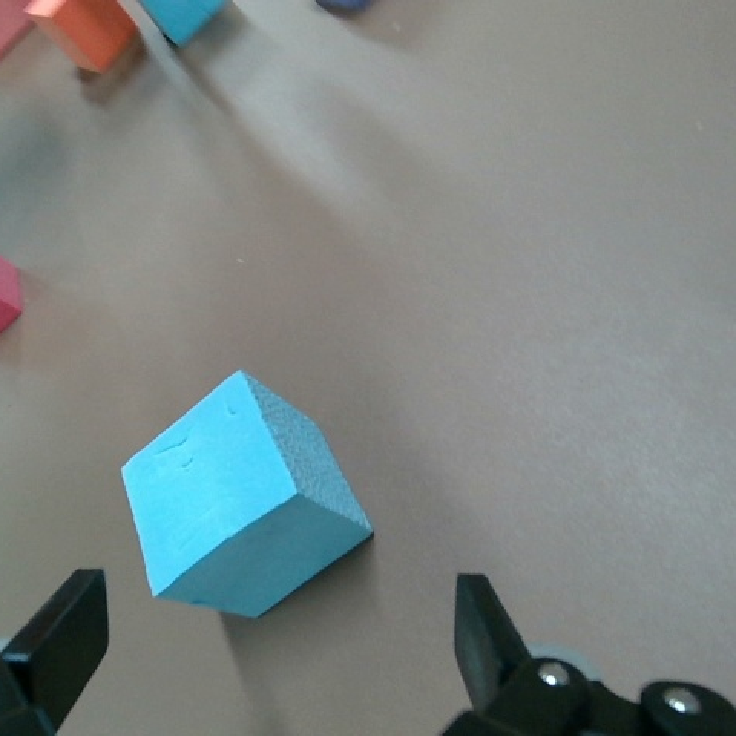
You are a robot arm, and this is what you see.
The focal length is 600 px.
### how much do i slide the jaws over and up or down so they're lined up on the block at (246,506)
Left 1.5 centimeters; up 1.1 centimeters

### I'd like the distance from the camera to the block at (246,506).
Approximately 19.6 centimeters

